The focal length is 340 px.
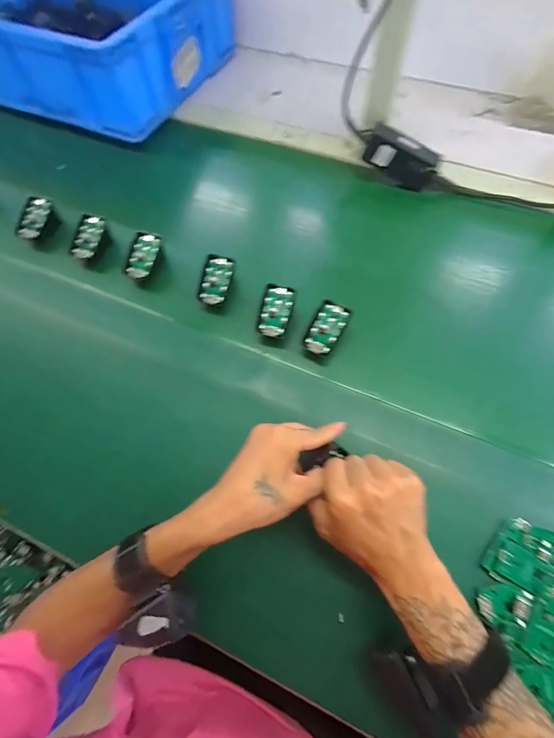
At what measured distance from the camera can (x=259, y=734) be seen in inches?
14.45

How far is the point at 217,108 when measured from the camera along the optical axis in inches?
26.55

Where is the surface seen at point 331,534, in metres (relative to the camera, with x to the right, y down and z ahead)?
(0.049, 0.151, 0.312)

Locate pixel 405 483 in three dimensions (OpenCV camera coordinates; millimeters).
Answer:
(109, 97, 291)

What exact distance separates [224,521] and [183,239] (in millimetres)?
767

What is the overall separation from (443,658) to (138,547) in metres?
0.25

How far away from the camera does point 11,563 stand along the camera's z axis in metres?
0.55

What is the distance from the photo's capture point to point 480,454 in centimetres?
63.8

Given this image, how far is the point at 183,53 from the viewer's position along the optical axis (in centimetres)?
66.1

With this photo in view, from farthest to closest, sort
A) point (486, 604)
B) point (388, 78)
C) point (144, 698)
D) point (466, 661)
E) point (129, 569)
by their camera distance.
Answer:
1. point (388, 78)
2. point (144, 698)
3. point (486, 604)
4. point (129, 569)
5. point (466, 661)

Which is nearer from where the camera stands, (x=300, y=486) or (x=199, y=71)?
(x=300, y=486)

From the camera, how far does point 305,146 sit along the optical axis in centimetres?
64.1

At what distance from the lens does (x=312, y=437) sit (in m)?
0.32

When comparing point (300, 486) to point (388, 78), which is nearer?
point (300, 486)

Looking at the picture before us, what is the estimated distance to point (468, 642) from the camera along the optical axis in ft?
0.84

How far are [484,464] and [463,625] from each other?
44.0 centimetres

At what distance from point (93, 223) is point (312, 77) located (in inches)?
21.12

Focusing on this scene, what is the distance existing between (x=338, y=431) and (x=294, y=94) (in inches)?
27.49

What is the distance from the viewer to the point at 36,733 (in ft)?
0.85

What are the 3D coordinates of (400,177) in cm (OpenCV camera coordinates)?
(19.9, -30.8, 55.4)

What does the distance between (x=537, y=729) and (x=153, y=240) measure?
0.61 metres

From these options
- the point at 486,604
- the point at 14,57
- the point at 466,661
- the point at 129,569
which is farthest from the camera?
the point at 14,57
